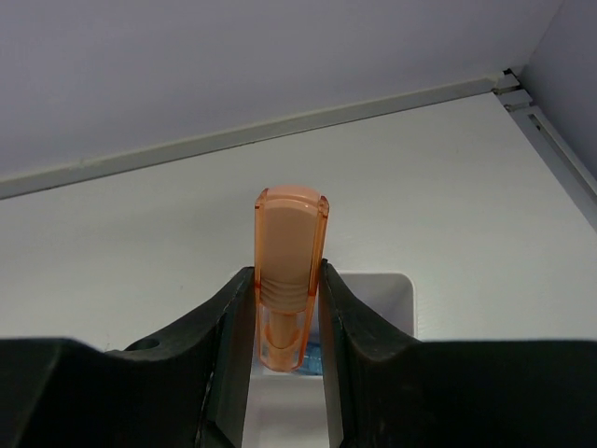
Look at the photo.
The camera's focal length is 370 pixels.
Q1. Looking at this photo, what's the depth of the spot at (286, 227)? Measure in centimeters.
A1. 13.0 centimetres.

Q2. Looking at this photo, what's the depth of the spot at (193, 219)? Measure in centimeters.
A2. 36.0 centimetres.

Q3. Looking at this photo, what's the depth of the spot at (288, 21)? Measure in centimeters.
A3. 34.4 centimetres.

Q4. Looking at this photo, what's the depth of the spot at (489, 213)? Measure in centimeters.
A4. 35.2 centimetres.

